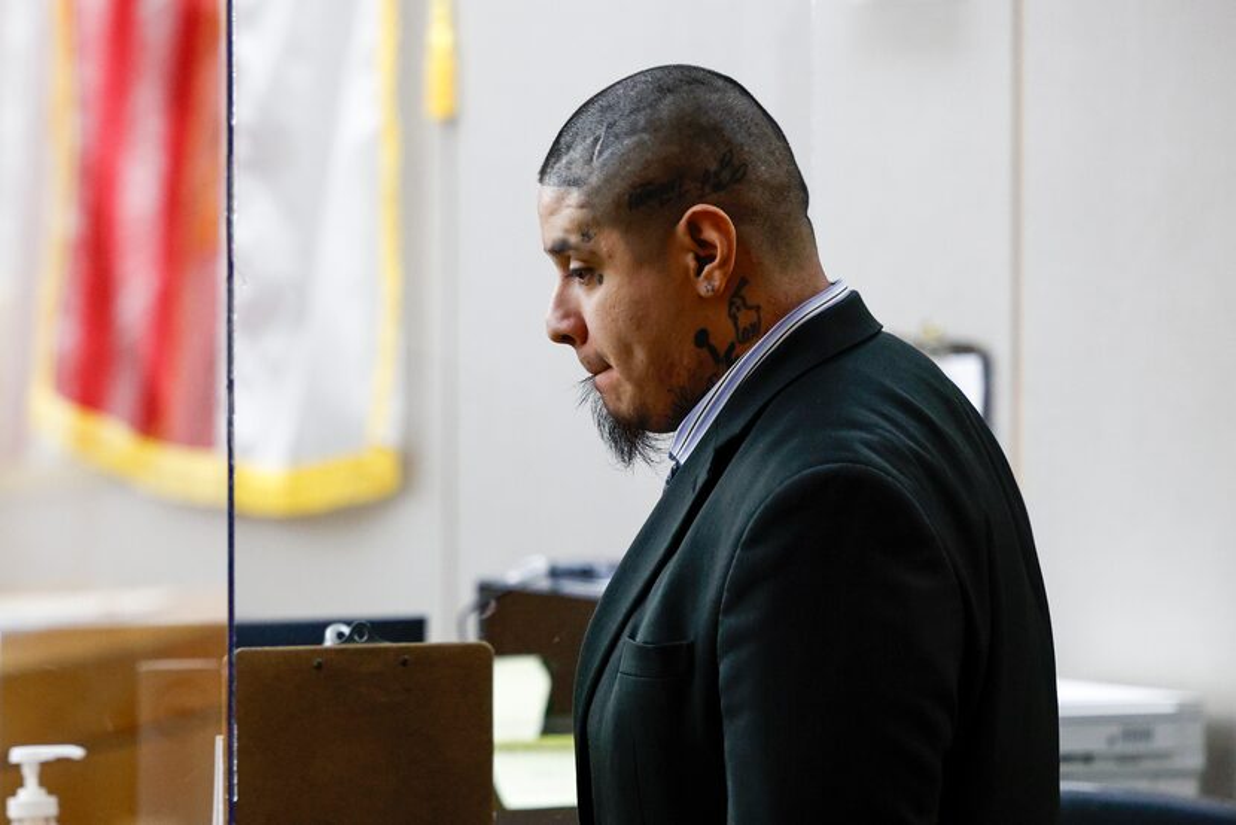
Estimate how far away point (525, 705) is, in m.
3.803
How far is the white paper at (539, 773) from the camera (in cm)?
377.8
